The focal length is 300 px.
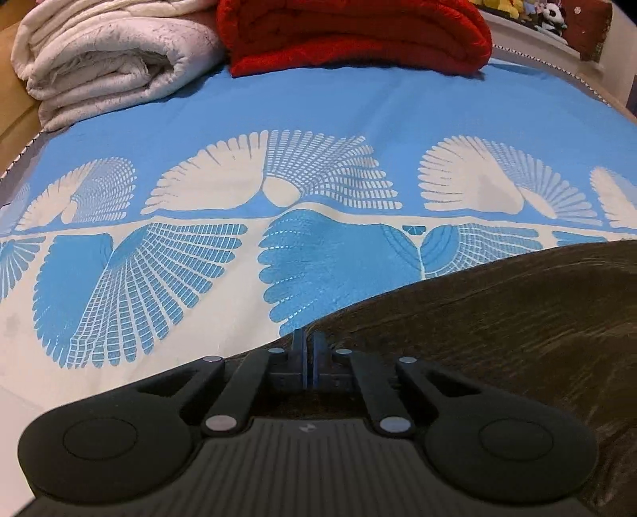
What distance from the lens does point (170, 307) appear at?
212 mm

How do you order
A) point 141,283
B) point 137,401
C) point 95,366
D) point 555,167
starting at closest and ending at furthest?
1. point 137,401
2. point 95,366
3. point 141,283
4. point 555,167

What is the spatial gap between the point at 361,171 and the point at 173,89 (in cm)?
44.5

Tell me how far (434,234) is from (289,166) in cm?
16.4

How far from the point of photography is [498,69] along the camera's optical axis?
1.785 feet

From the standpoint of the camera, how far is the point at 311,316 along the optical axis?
20.3 centimetres

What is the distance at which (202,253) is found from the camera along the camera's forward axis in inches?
9.42

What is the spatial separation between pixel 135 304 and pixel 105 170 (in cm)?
26.8

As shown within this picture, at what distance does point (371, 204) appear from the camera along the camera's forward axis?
26.4cm

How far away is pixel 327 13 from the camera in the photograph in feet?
1.281

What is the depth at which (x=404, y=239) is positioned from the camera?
23.9 centimetres

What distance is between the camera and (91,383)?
17.4 centimetres

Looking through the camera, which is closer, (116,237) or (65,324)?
(65,324)

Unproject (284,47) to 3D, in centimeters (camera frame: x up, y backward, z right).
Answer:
(42.9, -46.2, -5.0)

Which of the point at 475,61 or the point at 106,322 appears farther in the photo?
the point at 475,61

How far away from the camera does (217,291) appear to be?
0.713 feet

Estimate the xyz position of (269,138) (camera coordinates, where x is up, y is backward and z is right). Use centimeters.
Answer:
(15.8, -33.9, -5.0)

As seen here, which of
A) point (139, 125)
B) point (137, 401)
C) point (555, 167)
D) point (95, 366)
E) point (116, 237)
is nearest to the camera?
point (137, 401)

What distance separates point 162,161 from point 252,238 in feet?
0.665

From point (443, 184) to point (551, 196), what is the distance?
160 mm

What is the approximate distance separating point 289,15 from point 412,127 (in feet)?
1.075

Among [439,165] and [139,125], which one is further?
[139,125]

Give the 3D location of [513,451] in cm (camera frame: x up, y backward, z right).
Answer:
(-3.9, -4.2, 4.3)
